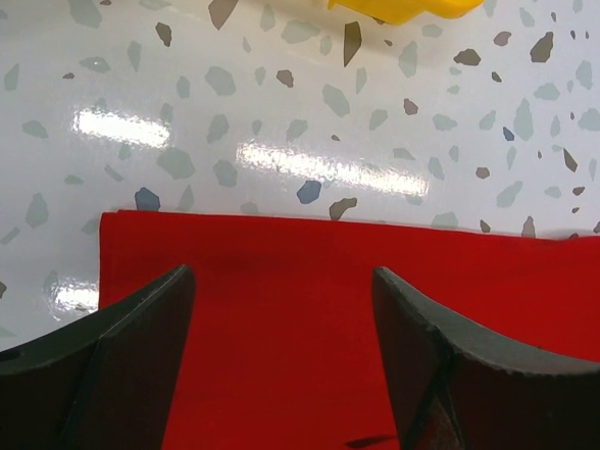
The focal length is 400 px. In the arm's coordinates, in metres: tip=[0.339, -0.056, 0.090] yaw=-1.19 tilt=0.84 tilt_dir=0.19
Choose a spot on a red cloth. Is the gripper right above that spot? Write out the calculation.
Red cloth: pixel (282, 372)
Where the gripper would land: (257, 248)
Gap right in the image ≈ 0.015 m
Gap up in the image ≈ -0.073 m
Image right, in the arm's axes = (cos(yaw), sin(yaw)) = (cos(-1.19), sin(-1.19)) = (0.372, -0.928)
Image up, in the arm's axes = (-sin(yaw), cos(yaw)) = (0.928, 0.372)
Move = gap right × image right + gap up × image up = 0.015 × (0.372, -0.928) + (-0.073) × (0.928, 0.372) = (-0.062, -0.041) m
New position = tip + move = (0.339, -0.056) + (-0.062, -0.041) = (0.277, -0.097) m
Distance to move = √((-0.062)² + (-0.041)²) = 0.074 m
Lined up (within 0.02 m)? 0.074 ≥ 0.02, so no
